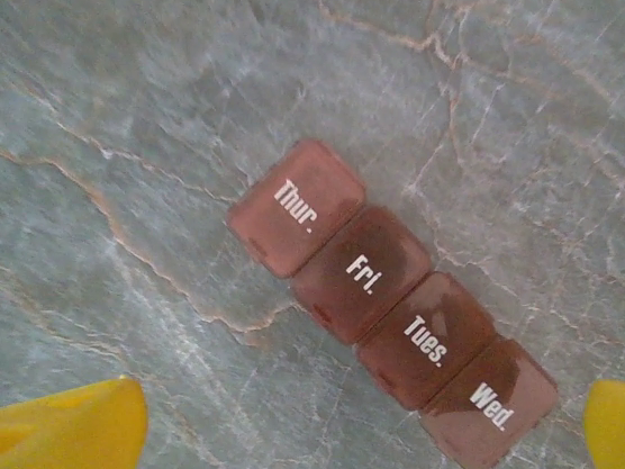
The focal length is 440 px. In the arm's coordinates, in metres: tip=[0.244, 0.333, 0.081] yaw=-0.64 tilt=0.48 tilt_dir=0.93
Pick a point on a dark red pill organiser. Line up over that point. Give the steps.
Dark red pill organiser: pixel (431, 346)
Going straight down, the gripper lands at: (365, 352)
Gap right in the picture ≈ 0.021 m
Gap up in the picture ≈ 0.002 m
Picture right, in the arm's axes = (cos(yaw), sin(yaw)) = (cos(-0.64), sin(-0.64)) = (0.802, -0.597)
Picture up, in the arm's axes = (-sin(yaw), cos(yaw)) = (0.597, 0.802)
Move = gap right · picture right + gap up · picture up = 0.021 · (0.802, -0.597) + 0.002 · (0.597, 0.802) = (0.018, -0.011) m
Target = tip + move = (0.244, 0.333) + (0.018, -0.011) = (0.262, 0.322) m
Length of the move = √(0.018² + (-0.011)²) = 0.021 m
Lined up before moving (within 0.02 m)? 0.021 ≥ 0.02, so no
